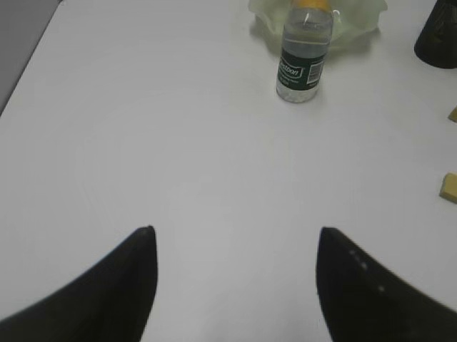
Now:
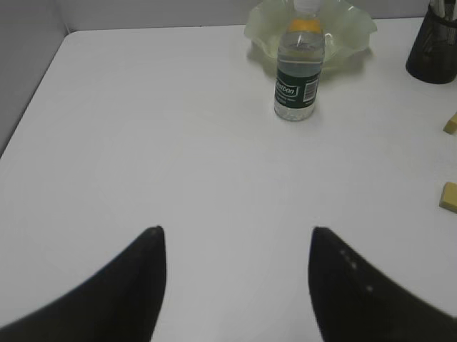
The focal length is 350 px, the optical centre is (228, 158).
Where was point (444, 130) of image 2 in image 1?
[449, 117]
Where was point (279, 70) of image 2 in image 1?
[284, 49]
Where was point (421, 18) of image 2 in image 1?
out of view
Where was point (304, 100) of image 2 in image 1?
[308, 81]
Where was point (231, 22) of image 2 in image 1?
out of view
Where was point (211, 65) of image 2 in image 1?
[212, 39]
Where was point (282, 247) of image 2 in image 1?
[279, 234]
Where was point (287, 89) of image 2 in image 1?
[291, 70]
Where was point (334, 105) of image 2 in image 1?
[338, 88]
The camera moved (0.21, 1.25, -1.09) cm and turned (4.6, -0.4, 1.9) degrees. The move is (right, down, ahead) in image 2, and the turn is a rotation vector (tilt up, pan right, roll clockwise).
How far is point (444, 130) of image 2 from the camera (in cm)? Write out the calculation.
Match in image 1: (449, 117)
Lens distortion: small
Corrected for the turn = (449, 117) rotated by (-4.6, 0.4, -1.9) degrees = (450, 138)
Disparity in y = 138 − 130 = 8 px, too small to triangulate
Depth ≈ 48.4 cm
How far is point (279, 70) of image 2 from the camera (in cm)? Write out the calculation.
Match in image 1: (284, 49)
Lens distortion: small
Corrected for the turn = (284, 49) rotated by (-4.6, 0.4, -1.9) degrees = (282, 77)
Disparity in y = 77 − 70 = 7 px, too small to triangulate
Depth ≈ 46.2 cm
